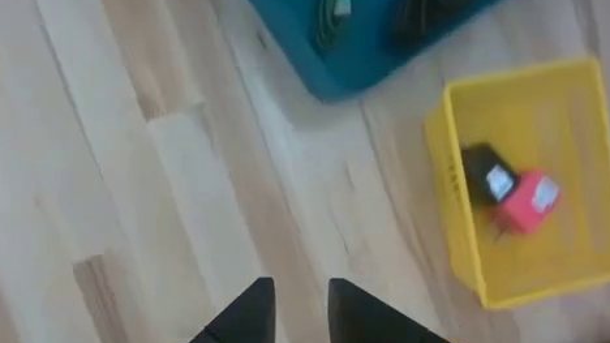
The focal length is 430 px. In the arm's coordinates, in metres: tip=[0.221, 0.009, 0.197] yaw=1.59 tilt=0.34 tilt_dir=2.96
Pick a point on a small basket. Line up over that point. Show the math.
Small basket: at (531, 111)
Spot straight below the gripper: (256, 237)
Gap right in the image ≈ 0.207 m
Gap up in the image ≈ 0.097 m
Image right, in the arm's axes = (cos(yaw), sin(yaw)) = (cos(1.59), sin(1.59)) = (-0.019, 1.000)
Image up, in the arm's axes = (-sin(yaw), cos(yaw)) = (-1.000, -0.019)
Move = gap right · image right + gap up · image up = 0.207 · (-0.019, 1.000) + 0.097 · (-1.000, -0.019) = (-0.101, 0.205) m
Target = tip + move = (0.221, 0.009) + (-0.101, 0.205) = (0.120, 0.214) m
Distance to move = √((-0.101)² + 0.205²) = 0.229 m
Lined up already (within 0.02 m)? 0.229 ≥ 0.02, so no
